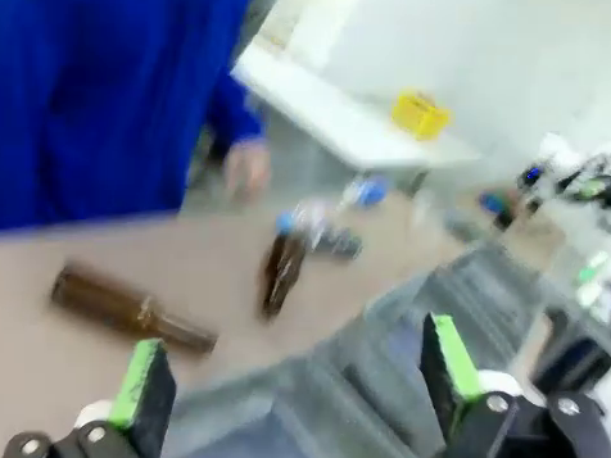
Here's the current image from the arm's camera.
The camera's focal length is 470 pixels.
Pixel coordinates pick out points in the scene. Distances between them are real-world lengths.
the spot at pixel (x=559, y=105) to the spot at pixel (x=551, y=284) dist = 1.787 m.
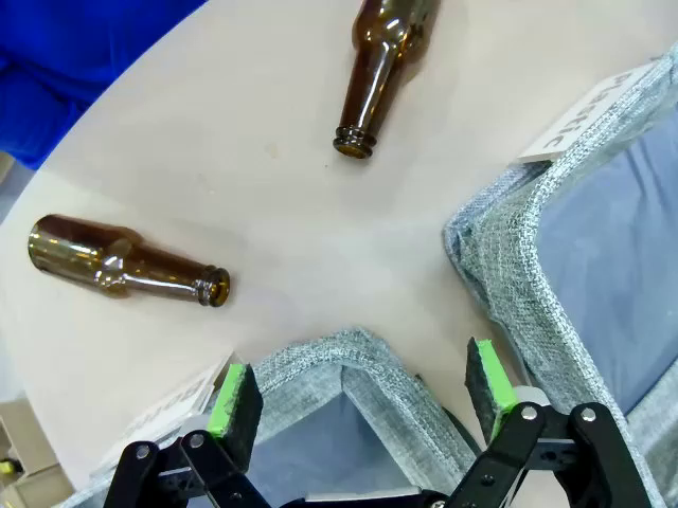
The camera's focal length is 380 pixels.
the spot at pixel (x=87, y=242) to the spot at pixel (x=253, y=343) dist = 0.149 m.
